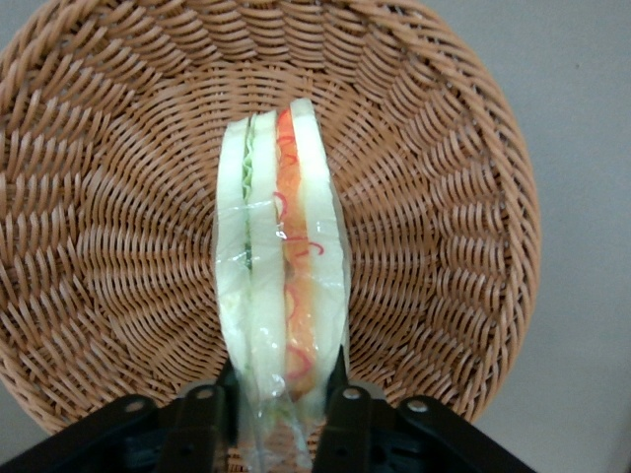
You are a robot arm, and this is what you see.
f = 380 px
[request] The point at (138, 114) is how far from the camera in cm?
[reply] ~21 cm.
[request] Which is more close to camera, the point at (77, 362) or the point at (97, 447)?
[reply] The point at (97, 447).
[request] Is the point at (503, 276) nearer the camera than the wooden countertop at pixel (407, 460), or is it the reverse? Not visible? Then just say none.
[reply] none
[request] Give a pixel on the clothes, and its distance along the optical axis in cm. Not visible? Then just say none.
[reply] none
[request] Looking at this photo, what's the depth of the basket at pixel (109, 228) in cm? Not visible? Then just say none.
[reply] ~23 cm.
